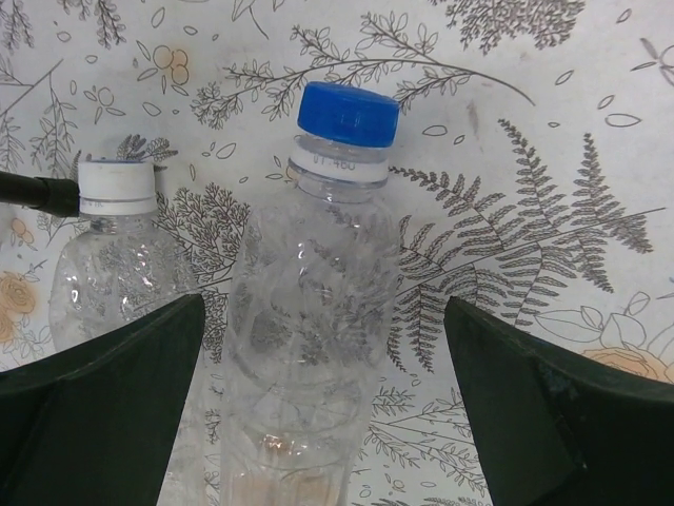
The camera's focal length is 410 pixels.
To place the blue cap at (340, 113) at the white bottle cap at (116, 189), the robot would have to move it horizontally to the left in the image.
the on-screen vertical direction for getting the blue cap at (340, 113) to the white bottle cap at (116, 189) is down
